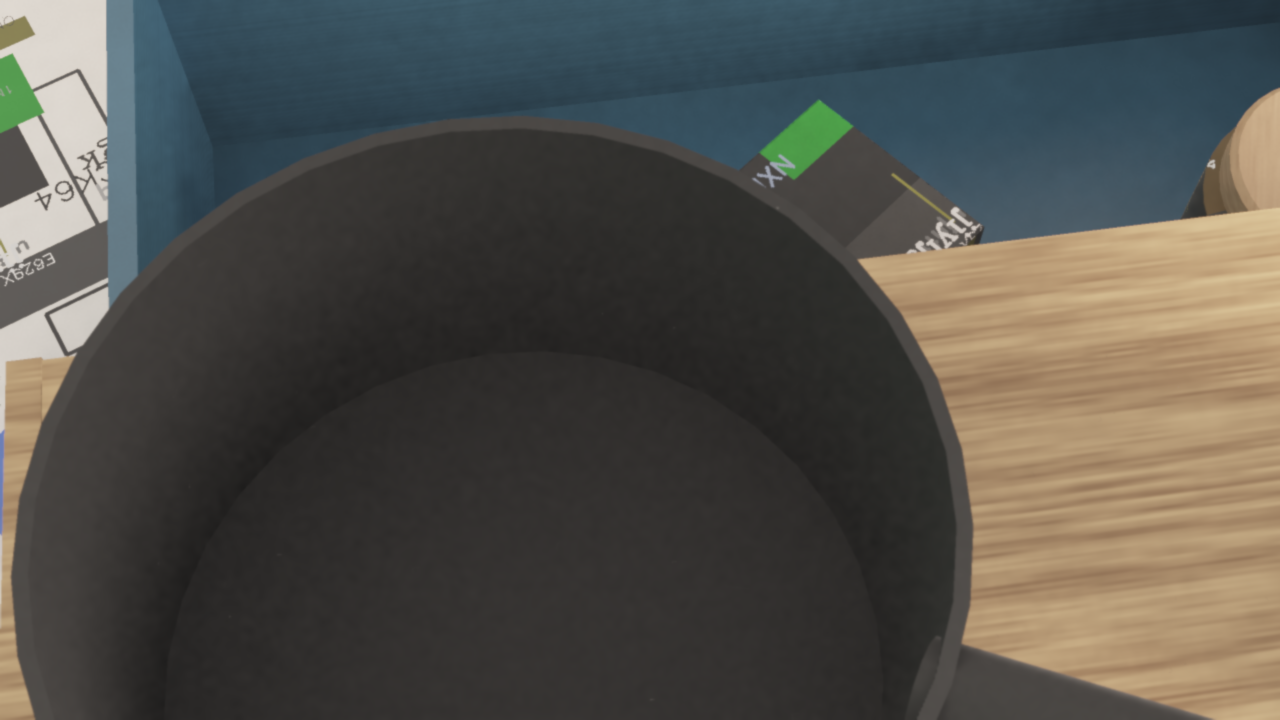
Prompt: Does the point at (263,486) fall at a range of less than 980 millimetres from the camera? Yes or no?
Response: Yes.

Prompt: Does the point at (284,291) fall at a range of less than 900 millimetres from the camera? Yes or no?
Response: Yes.

Prompt: Does the point at (499,432) fall at a range of less than 700 millimetres from the camera? Yes or no?
Response: Yes.

Prompt: Does the point at (48,337) fall at a range of less than 300 millimetres from the camera? Yes or no?
Response: No.

Prompt: Does the point at (991,505) fall at a range of less than 760 millimetres from the camera? Yes or no?
Response: Yes.

Prompt: Does the point at (1093,55) fall at a range of less than 1000 millimetres from the camera? Yes or no?
Response: Yes.

